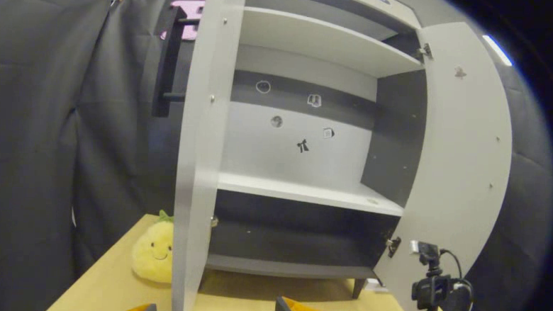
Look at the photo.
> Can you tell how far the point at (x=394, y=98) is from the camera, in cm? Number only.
58.5
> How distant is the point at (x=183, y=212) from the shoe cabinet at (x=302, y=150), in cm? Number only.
52.2
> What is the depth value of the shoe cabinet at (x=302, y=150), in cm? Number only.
65.5
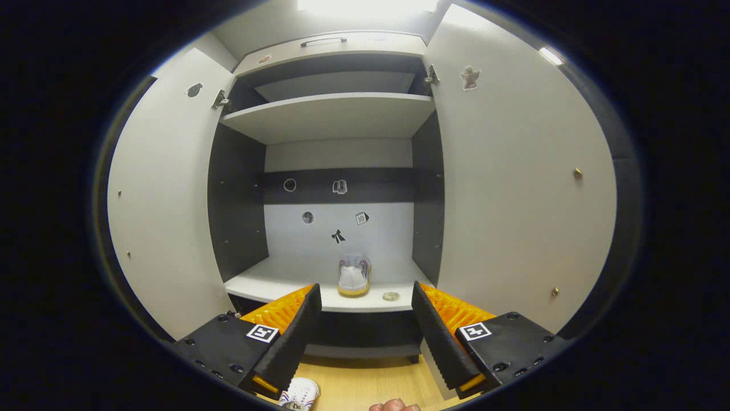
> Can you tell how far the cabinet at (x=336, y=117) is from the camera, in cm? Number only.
39.0
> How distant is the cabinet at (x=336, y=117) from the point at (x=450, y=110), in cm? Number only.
26.8
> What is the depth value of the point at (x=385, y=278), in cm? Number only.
41.2
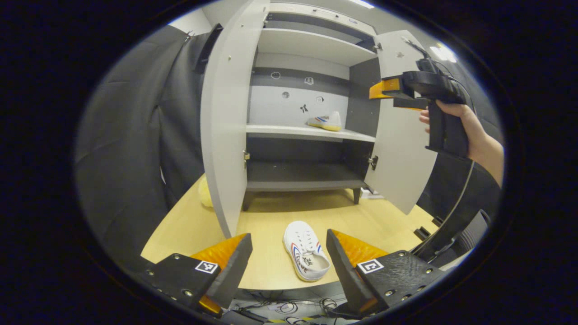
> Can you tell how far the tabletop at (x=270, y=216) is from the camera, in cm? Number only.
45.5
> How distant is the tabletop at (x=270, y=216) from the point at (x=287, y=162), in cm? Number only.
28.7
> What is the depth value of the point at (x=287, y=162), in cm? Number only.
64.6
